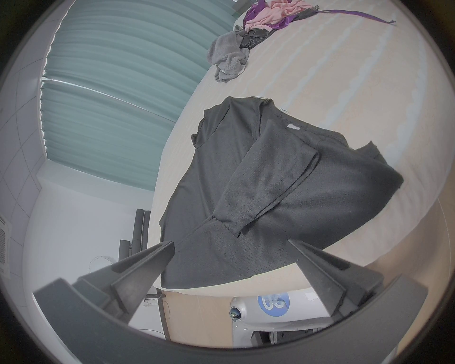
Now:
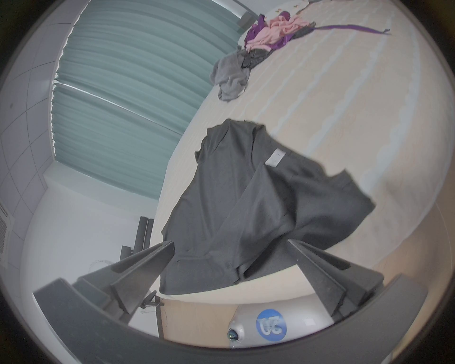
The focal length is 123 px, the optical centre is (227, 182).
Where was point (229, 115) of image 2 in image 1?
[229, 94]
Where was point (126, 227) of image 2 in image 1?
[123, 220]
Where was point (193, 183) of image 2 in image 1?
[191, 168]
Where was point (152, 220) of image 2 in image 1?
[149, 211]
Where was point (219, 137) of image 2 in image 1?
[219, 117]
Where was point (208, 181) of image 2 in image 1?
[208, 164]
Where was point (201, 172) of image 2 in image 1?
[200, 156]
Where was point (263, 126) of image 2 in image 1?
[271, 100]
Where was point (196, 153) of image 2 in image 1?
[193, 136]
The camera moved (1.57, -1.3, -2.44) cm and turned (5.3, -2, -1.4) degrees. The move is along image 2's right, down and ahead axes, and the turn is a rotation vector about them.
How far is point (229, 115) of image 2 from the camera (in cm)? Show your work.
Match in image 1: (229, 94)
Lens distortion: too large to triangulate
Depth by eye ≈ 35.7 cm
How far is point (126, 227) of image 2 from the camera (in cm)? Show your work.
Match in image 1: (123, 220)
Lens distortion: too large to triangulate
Depth by eye ≈ 175.2 cm
